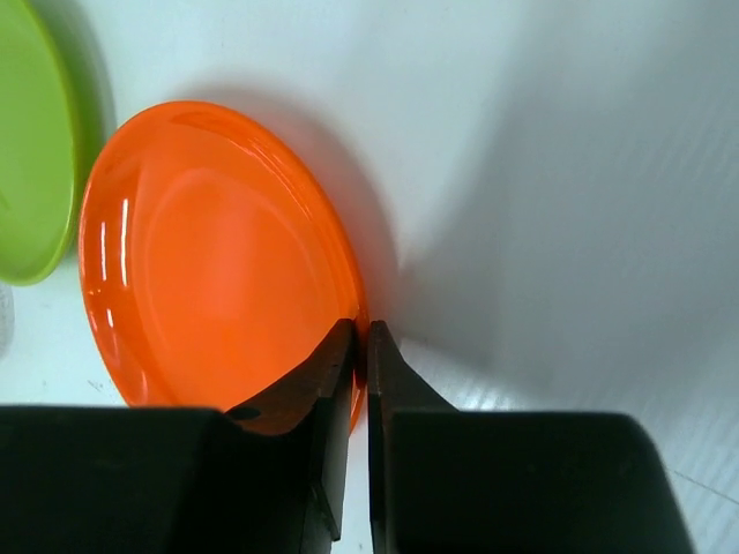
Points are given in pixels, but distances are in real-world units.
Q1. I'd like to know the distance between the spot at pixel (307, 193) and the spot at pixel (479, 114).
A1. around 58 mm

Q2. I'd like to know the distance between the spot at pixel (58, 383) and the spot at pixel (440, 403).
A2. around 285 mm

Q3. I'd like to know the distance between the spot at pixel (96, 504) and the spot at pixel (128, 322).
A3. around 207 mm

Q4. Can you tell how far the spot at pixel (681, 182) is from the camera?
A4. around 108 mm

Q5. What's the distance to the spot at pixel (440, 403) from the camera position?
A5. around 80 mm

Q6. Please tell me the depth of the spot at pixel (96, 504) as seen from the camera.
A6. around 29 mm

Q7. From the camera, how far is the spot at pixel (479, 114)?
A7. around 127 mm

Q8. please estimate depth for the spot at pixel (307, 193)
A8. around 145 mm

